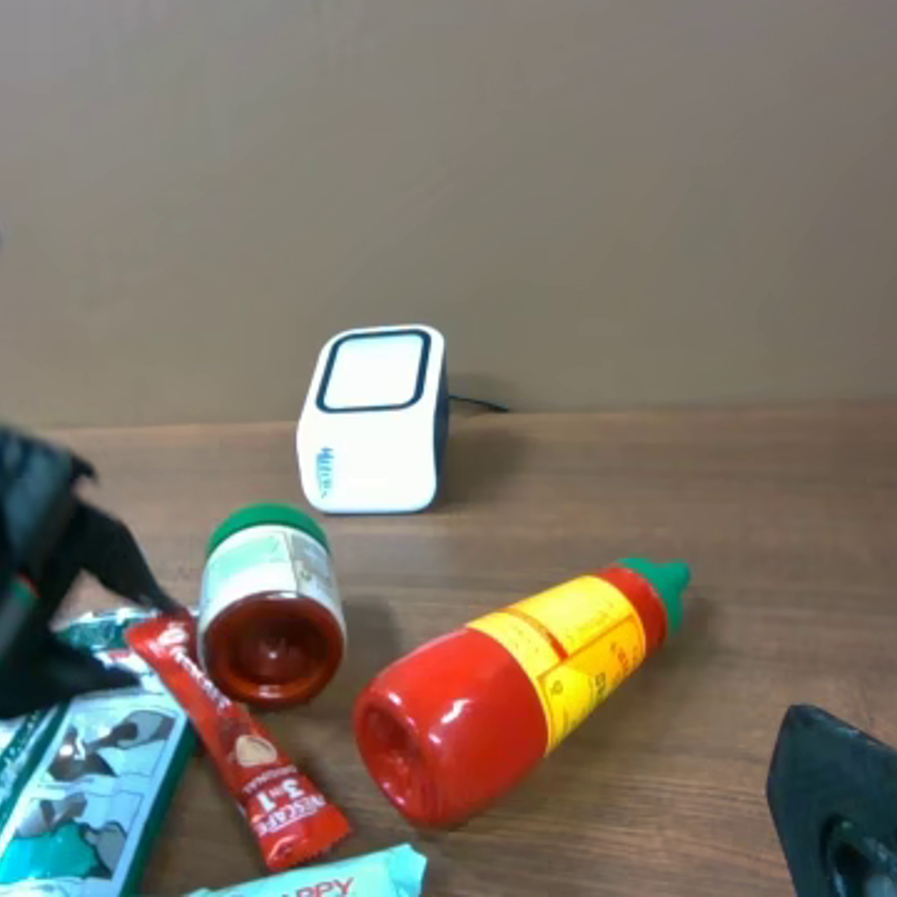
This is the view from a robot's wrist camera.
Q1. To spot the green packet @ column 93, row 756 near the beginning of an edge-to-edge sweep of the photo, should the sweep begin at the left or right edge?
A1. left

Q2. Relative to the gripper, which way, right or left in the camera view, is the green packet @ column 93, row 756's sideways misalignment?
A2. left

